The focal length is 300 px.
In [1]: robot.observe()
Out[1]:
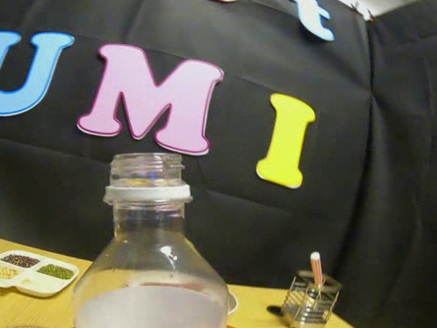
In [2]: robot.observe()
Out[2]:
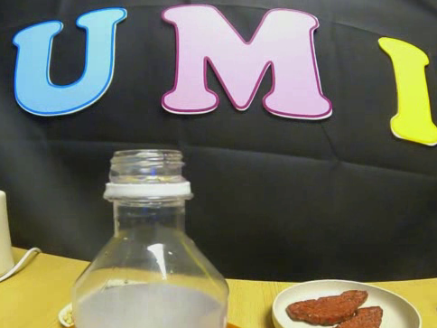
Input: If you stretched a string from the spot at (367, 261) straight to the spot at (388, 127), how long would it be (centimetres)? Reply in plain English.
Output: About 32.7 cm.
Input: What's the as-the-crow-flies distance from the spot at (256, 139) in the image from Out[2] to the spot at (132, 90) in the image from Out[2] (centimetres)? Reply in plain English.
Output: approx 27.4 cm
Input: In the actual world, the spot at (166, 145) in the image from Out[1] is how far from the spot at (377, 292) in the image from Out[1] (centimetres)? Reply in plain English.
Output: 78.8 cm or so.
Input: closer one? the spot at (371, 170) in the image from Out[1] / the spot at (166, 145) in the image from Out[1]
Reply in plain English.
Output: The spot at (166, 145) in the image from Out[1] is closer to the camera.
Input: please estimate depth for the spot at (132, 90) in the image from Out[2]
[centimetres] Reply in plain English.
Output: Depth: 57.9 cm.
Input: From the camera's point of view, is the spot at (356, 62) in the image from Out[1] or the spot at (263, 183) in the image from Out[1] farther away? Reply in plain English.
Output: The more distant is the spot at (356, 62) in the image from Out[1].
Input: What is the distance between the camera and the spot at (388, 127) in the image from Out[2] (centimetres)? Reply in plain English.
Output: The spot at (388, 127) in the image from Out[2] sits about 56.6 cm away.
